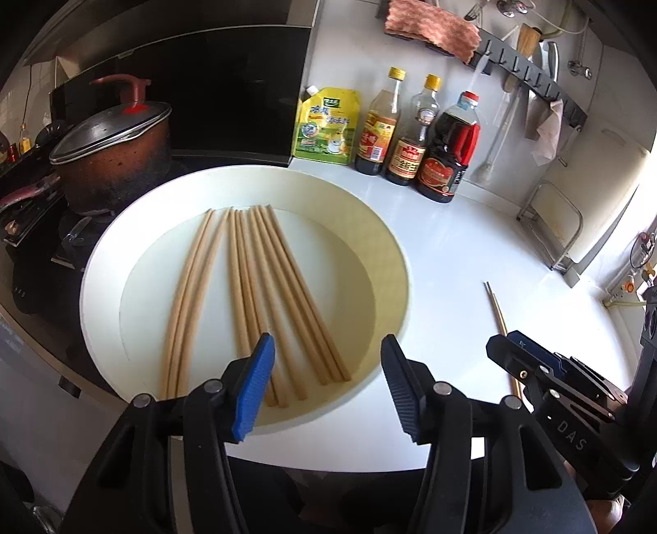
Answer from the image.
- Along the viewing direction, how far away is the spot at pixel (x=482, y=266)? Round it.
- approx. 38 cm
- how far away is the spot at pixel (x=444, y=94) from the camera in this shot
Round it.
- approx. 41 cm
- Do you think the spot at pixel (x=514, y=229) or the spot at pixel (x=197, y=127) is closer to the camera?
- the spot at pixel (x=197, y=127)
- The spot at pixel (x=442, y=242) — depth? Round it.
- approx. 40 cm
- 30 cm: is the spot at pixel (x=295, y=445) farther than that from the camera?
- no
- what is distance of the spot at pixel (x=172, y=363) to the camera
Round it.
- approx. 16 cm
